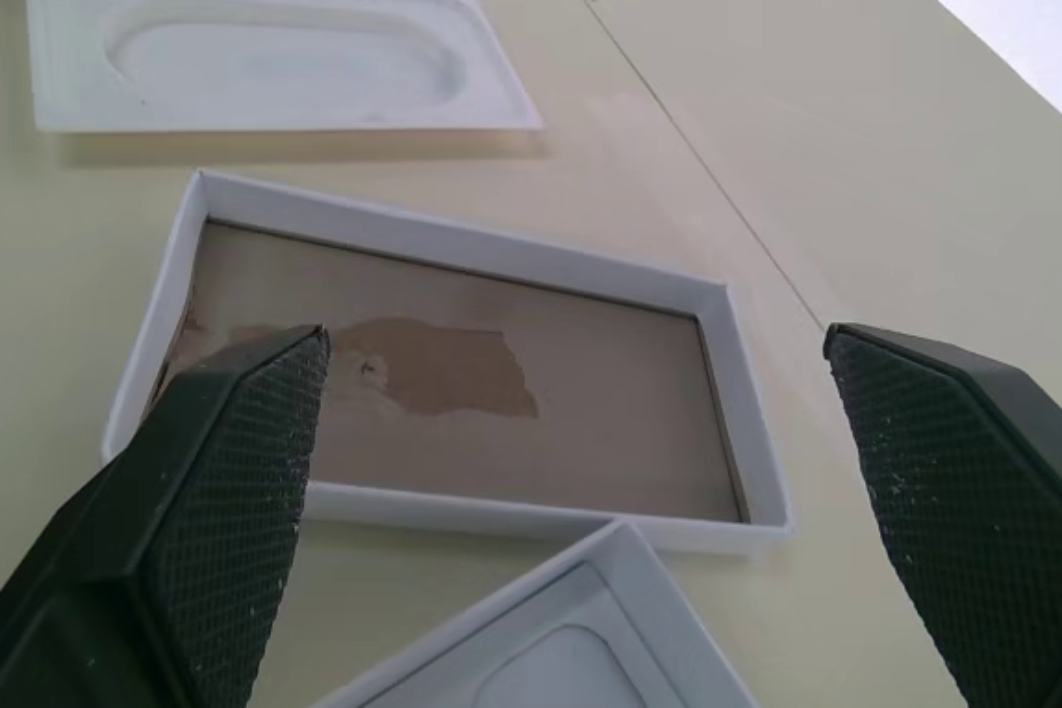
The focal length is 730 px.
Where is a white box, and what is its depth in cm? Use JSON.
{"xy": [217, 197], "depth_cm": 21.9}
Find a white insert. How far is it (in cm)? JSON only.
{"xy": [143, 45], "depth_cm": 26.2}
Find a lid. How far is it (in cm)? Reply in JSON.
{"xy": [156, 523], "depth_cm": 5.8}
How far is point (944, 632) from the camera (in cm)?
7.6
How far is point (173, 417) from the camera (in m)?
0.068
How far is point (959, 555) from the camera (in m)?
0.073
